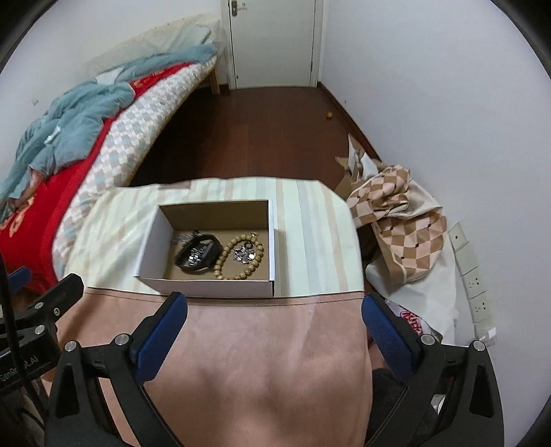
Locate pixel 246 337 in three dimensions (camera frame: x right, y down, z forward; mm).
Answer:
(-37, 137, 254)

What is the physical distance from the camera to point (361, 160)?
785mm

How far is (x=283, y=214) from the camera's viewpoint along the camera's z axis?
35.9cm

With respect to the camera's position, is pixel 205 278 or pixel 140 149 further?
pixel 140 149

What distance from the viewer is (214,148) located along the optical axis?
3.944 feet

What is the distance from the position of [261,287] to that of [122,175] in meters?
0.538

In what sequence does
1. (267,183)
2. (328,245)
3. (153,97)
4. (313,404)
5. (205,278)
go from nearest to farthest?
(313,404) < (205,278) < (328,245) < (267,183) < (153,97)

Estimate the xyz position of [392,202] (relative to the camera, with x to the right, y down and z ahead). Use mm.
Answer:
(379, -99, 603)

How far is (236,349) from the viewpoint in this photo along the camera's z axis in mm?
245

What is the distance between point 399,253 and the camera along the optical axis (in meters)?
0.577

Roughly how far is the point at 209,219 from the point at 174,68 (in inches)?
55.49

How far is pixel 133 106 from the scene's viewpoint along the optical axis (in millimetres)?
625

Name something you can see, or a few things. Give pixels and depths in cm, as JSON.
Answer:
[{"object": "pink cloth", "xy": [255, 343], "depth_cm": 25.0}, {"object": "open white cardboard box", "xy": [206, 286], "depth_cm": 23.8}]

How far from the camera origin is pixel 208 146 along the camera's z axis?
121.0 cm

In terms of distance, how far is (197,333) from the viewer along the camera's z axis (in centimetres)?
25.5

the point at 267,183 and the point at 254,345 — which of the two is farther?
the point at 267,183

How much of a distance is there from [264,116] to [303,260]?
1.448 m

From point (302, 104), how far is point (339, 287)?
1.736 m
